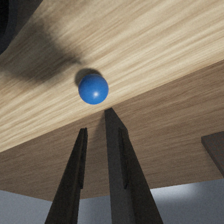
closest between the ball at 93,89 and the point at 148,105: The ball at 93,89
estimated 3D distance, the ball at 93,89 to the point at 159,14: 99 mm
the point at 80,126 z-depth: 1541 mm
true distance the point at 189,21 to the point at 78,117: 198 mm
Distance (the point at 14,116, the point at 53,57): 146 mm
